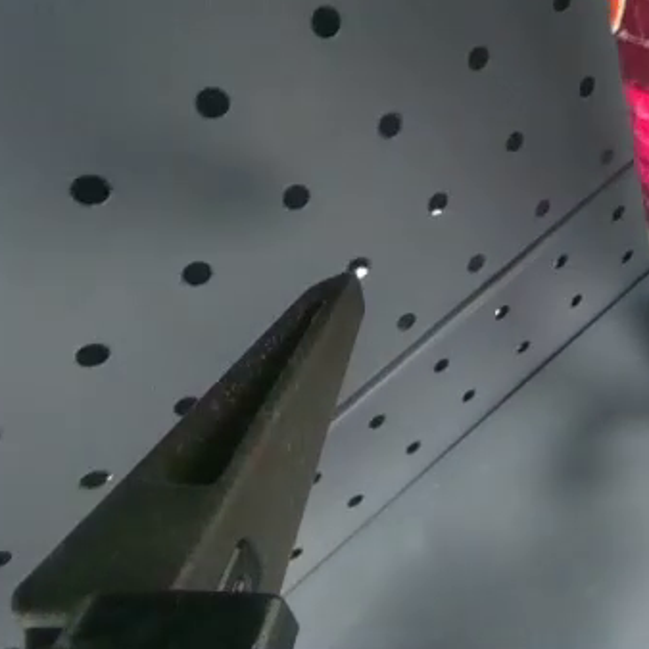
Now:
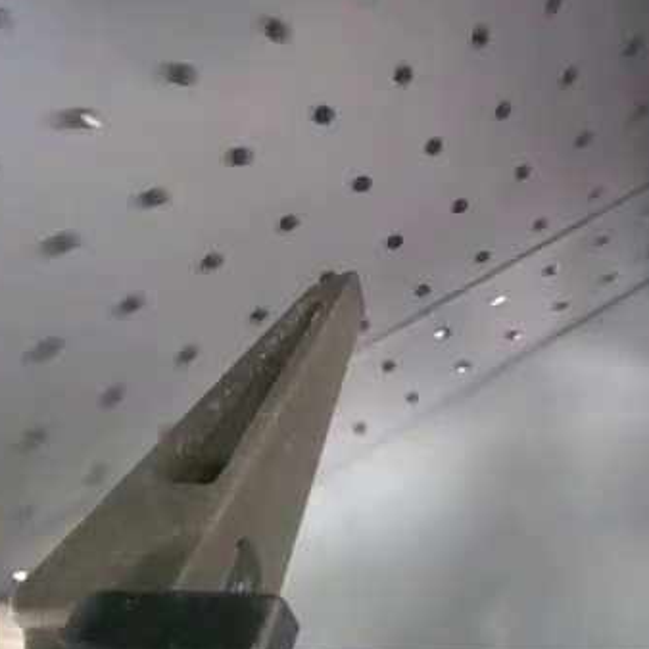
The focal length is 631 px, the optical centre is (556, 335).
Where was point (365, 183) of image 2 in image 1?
[208, 268]
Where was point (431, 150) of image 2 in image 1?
[298, 203]
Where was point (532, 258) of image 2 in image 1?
[474, 304]
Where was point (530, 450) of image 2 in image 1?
[511, 539]
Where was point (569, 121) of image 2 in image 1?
[491, 126]
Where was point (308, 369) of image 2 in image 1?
on the gripper
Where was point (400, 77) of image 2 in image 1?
[219, 110]
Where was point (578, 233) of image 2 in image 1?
[528, 261]
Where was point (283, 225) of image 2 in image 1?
[93, 353]
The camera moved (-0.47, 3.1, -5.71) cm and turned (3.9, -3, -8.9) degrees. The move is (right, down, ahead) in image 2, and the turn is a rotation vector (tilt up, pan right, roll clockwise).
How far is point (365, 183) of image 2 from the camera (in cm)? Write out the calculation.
Same point in image 1: (208, 268)
Lens distortion: small
Corrected for the turn = (208, 268) rotated by (-3.9, 3, 8.9) degrees = (263, 264)
Disparity in x = 263 - 365 = -102 px
Pixels from centre = 263 - 556 = -293 px
Depth = (focal length · move right - pixels from centre · move ahead) / disparity = (631 · (-0.47) - (-293) · (-5.71)) / (-102) = (-296.57 - 1673.03) / (-102) = -1969.6 / (-102) = 19.3 cm
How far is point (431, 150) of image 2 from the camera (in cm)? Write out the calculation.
Same point in image 1: (298, 203)
Lens distortion: small
Corrected for the turn = (298, 203) rotated by (-3.9, 3, 8.9) degrees = (358, 215)
Disparity in x = 358 - 431 = -73 px
Pixels from centre = 358 - 556 = -198 px
Depth = (focal length · move right - pixels from centre · move ahead) / disparity = (631 · (-0.47) - (-198) · (-5.71)) / (-73) = (-296.57 - 1130.58) / (-73) = -1427.15 / (-73) = 19.6 cm
